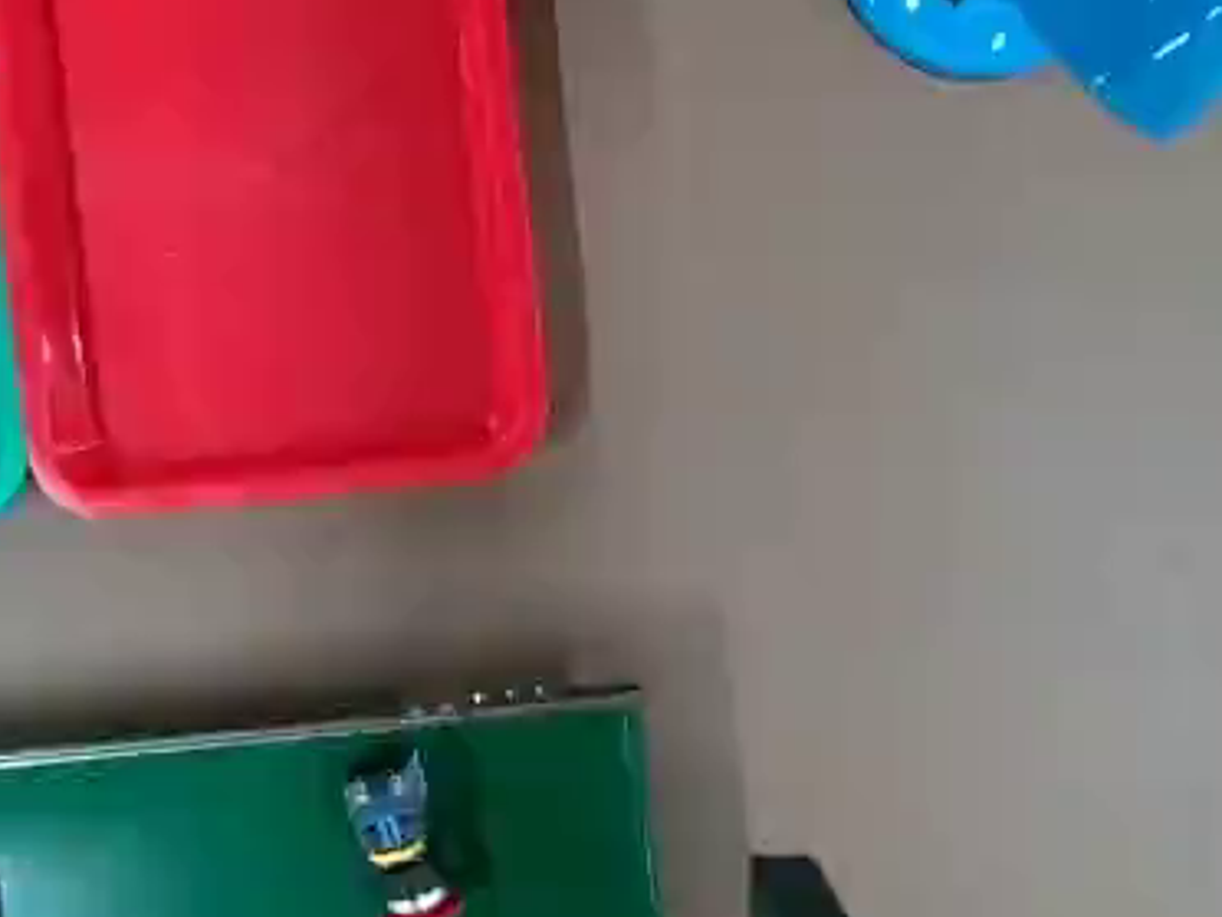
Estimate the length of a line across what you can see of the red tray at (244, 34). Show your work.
True size ≈ 26.0 cm
Opposite edges: (1, 186), (517, 131)
Size in the image = √((517 - 1)² + (186 - 131)²) = 519 px
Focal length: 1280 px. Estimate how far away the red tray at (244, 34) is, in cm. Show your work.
Depth = focal length · true size / size in the image = 1280 · 26.0 / 519 = 64.1 cm
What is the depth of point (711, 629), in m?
0.648
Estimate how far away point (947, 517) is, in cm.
63.5
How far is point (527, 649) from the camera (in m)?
0.656
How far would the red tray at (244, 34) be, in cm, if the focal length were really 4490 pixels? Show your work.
Depth = focal length · true size / size in the image = 4490 · 26.0 / 519 = 224.9 cm
